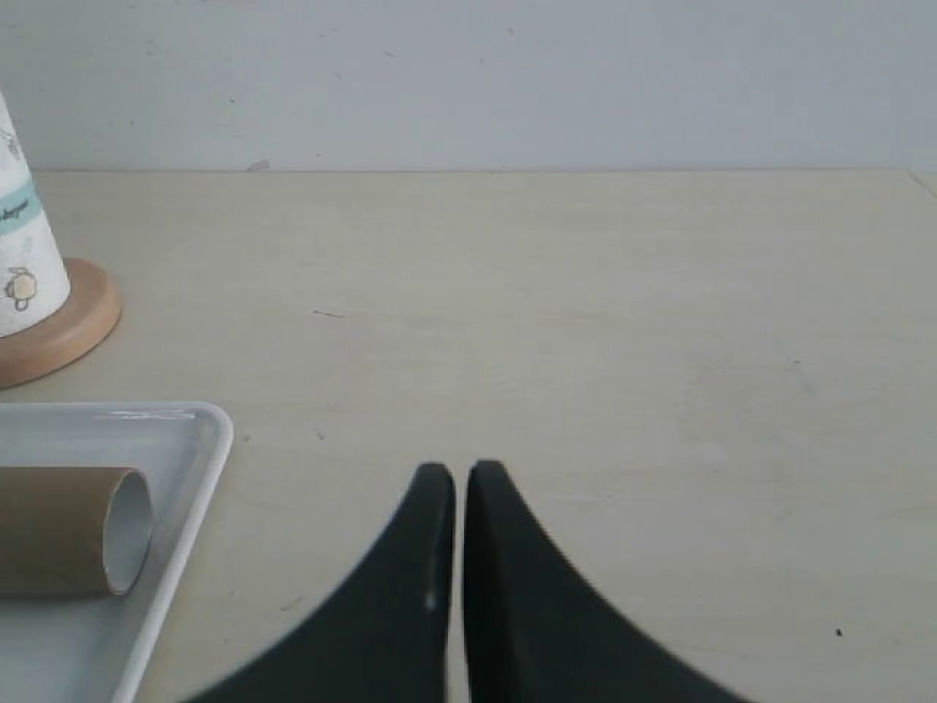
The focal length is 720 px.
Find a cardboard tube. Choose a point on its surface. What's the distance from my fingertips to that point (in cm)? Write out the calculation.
Where the fingertips would meet: at (463, 514), depth ~ 12.0 cm
Cardboard tube: at (76, 523), depth ~ 28.6 cm
Forward = object depth - fingertip depth = 28.6 - 12.0 = 16.6 cm
Right of the fingertips ~ -15.2 cm
Down from the fingertips ~ 4.7 cm
Straight-line distance = sqrt(forward**2 + right**2 + down**2) = sqrt(16.6**2 + (-15.2)**2 + 4.7**2) = 23.0 cm
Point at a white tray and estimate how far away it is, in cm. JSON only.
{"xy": [66, 651], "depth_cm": 29.0}
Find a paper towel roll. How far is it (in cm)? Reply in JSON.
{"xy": [34, 279], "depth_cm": 43.3}
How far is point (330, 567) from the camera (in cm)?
32.1
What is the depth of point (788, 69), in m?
0.612
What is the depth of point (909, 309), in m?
0.476
